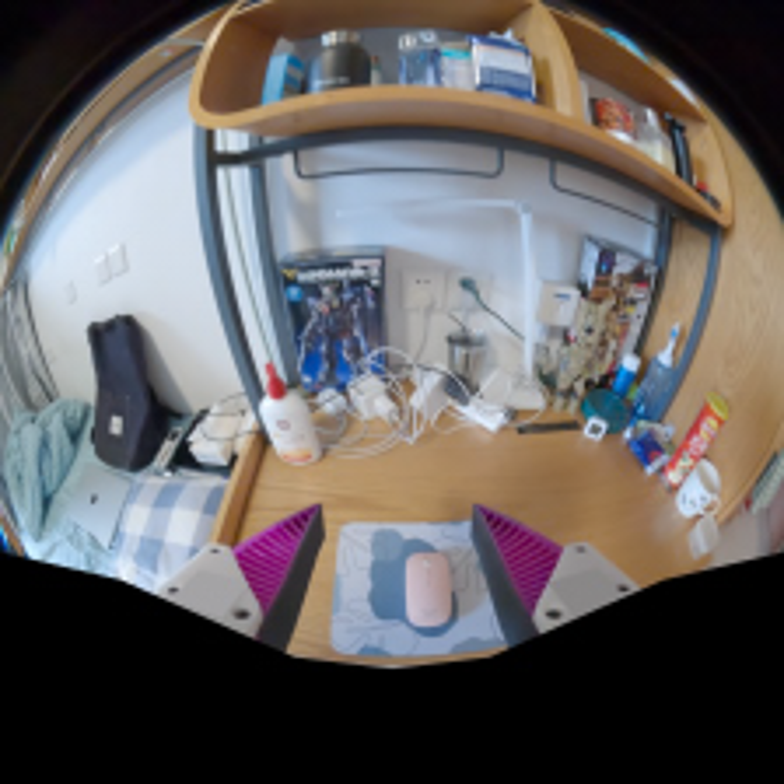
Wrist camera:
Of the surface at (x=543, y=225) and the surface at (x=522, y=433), the surface at (x=543, y=225) is higher.
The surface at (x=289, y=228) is 367 mm above the work surface.
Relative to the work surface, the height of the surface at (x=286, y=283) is 273 mm.
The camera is 442 mm above the work surface.
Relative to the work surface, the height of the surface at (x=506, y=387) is 24 mm.
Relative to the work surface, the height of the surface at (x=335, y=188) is 436 mm.
